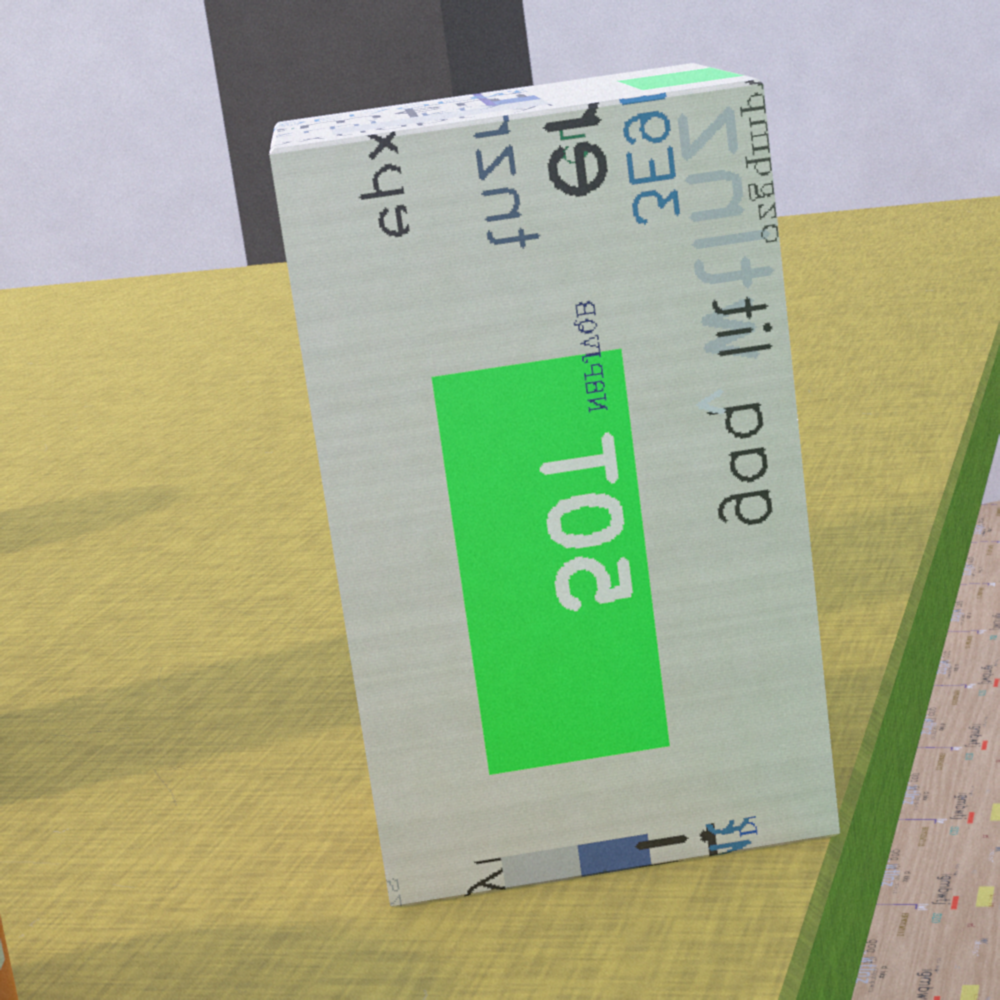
[request] Would you say pixel [422, 530] lies more than 7 inches from where the camera is? True or false?
[reply] true
[request] Which one's nearer, pixel [475, 84] or pixel [582, 477]?
[reply] pixel [582, 477]
[request] How far does the box at [562, 475] lie from the point of view of this shot?
[reply] 14.0 inches
[request] What's the camera's distance to pixel [7, 109]?
[reply] 122.7 inches
